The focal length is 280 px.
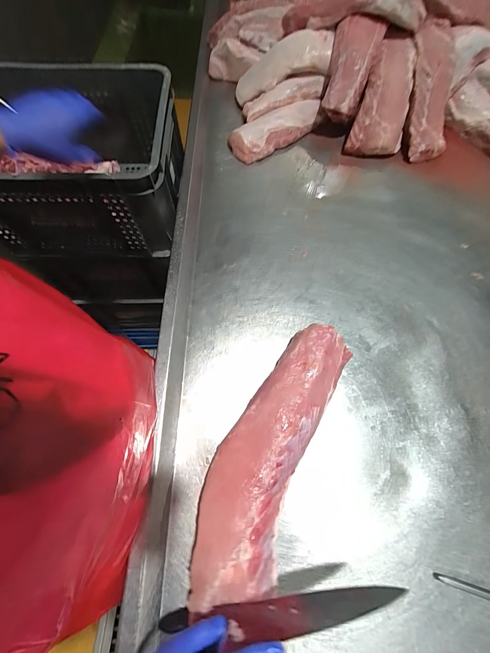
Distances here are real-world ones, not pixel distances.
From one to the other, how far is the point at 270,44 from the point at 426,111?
1.590 ft

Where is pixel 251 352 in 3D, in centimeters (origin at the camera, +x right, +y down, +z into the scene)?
(1.2, 5.2, 55.9)

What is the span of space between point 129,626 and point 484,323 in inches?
31.46

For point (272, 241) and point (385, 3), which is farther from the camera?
point (385, 3)

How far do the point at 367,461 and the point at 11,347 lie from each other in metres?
0.519

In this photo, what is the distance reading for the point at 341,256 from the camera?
0.662 m

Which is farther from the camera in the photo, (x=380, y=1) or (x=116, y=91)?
(x=380, y=1)

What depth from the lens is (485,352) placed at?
22.15 inches

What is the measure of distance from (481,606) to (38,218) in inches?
41.50

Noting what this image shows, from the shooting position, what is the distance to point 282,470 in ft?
1.408

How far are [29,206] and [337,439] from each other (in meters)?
0.775

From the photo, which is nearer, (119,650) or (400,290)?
(119,650)

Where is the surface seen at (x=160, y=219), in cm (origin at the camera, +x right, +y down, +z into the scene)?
(-19.5, -24.6, 65.2)

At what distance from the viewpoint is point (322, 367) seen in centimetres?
49.2

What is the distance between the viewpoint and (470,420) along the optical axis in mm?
510

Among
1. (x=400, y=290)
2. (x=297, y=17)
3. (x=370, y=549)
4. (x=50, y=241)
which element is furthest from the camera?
(x=297, y=17)

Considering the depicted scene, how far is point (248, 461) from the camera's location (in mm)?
428

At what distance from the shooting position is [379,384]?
1.765 feet

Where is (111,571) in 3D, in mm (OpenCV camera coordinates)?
(-175, 321, 370)

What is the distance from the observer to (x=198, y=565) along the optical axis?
0.386 meters

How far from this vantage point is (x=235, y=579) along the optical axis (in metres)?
0.367

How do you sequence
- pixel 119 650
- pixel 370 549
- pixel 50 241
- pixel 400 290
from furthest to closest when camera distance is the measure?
pixel 50 241, pixel 400 290, pixel 370 549, pixel 119 650

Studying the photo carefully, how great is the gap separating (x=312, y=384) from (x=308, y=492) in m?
0.175
